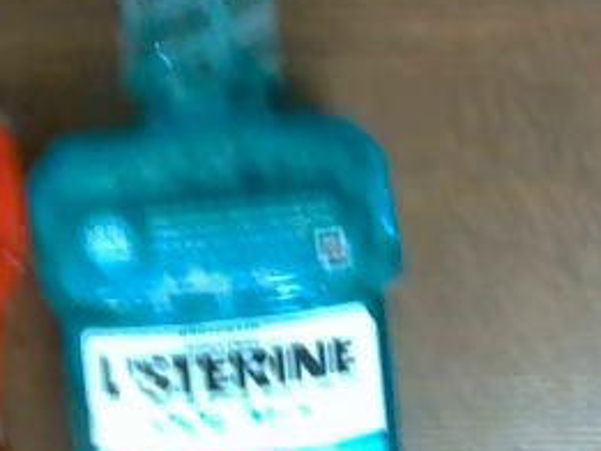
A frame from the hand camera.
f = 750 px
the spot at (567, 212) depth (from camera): 18.0 centimeters
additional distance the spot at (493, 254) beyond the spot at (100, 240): 3.8 centimeters
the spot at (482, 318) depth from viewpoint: 18.2 centimeters
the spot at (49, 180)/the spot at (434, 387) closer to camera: the spot at (49, 180)
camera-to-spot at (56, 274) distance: 14.6 centimeters
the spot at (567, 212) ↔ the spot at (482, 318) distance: 3.3 centimeters
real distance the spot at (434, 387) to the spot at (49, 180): 10.1 centimeters
